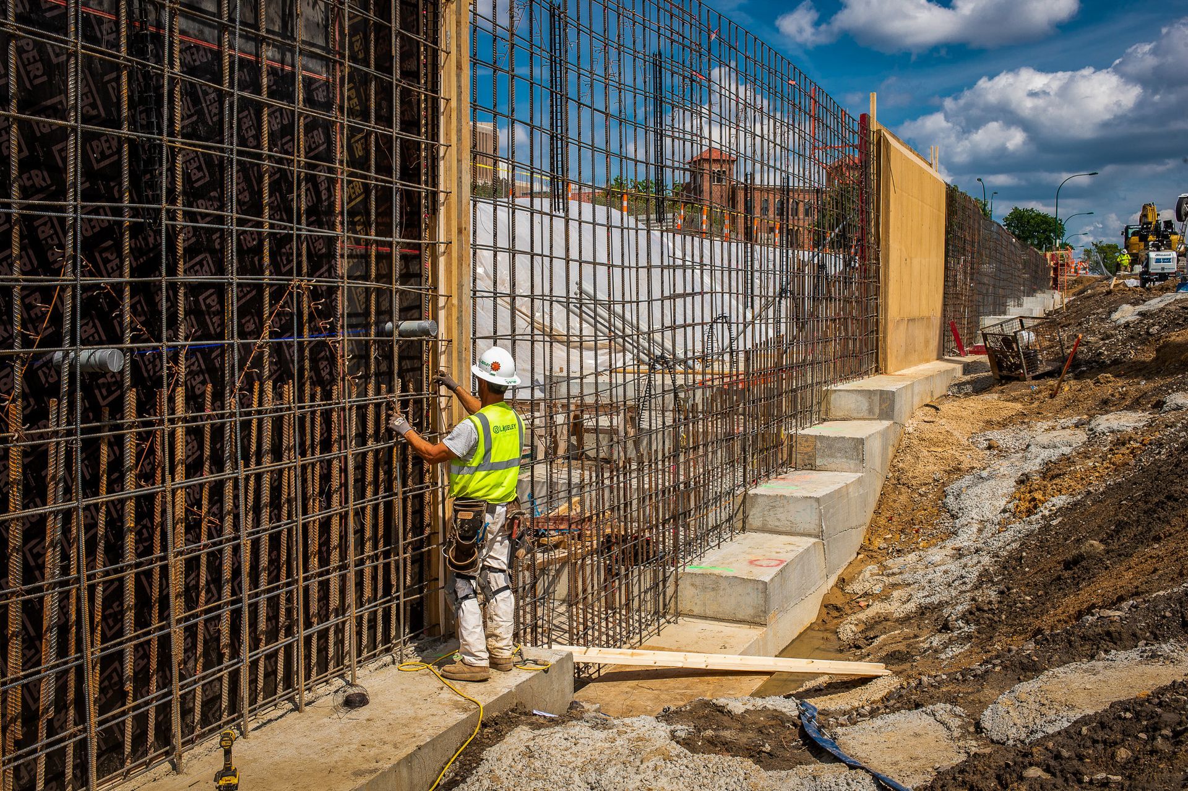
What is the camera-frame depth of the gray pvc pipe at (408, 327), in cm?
525.8
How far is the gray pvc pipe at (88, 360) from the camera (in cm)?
356.2
